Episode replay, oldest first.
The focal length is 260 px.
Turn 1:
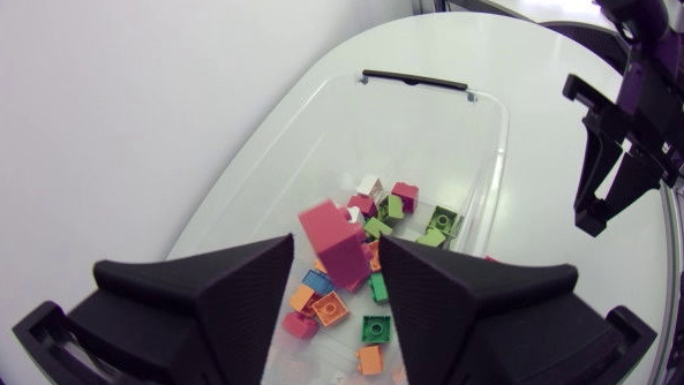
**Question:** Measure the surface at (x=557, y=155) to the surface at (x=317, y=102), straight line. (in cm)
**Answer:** I'd say 39.1 cm.

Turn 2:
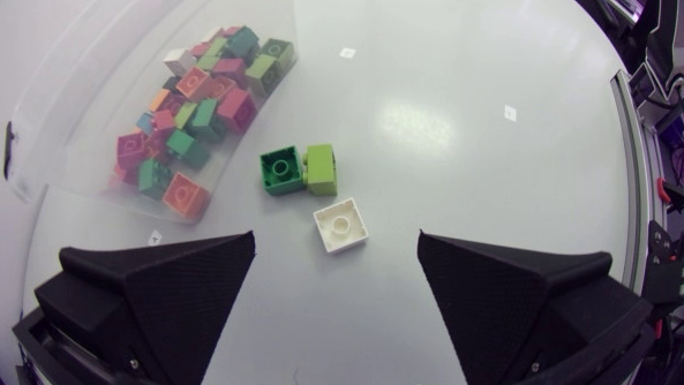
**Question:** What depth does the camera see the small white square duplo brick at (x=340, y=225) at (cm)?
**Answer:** 19.0 cm.

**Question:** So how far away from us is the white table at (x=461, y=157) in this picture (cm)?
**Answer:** About 22.0 cm.

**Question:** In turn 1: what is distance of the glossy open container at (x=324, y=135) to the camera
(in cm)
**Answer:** Roughly 27.5 cm.

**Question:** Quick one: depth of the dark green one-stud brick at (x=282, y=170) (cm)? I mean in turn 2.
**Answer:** The camera is 21.7 cm from the dark green one-stud brick at (x=282, y=170).

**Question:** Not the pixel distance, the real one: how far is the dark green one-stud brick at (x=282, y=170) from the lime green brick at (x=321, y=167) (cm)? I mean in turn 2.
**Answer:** About 4.3 cm.

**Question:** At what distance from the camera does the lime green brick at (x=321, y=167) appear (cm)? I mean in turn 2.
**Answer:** 19.2 cm, roughly.

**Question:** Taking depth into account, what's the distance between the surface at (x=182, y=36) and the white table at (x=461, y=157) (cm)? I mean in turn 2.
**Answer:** I get 23.8 cm.

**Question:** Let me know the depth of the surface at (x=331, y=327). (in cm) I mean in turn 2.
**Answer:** The depth is 18.4 cm.

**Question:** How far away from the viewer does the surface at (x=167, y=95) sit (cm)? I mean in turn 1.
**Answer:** 35.1 cm, roughly.

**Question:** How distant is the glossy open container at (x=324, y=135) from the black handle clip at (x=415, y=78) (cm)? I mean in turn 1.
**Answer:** My estimate is 11.3 cm.

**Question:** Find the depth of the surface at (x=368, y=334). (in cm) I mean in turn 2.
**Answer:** The depth is 18.0 cm.

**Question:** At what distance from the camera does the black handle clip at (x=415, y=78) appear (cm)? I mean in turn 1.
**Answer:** Estimated at 21.8 cm.

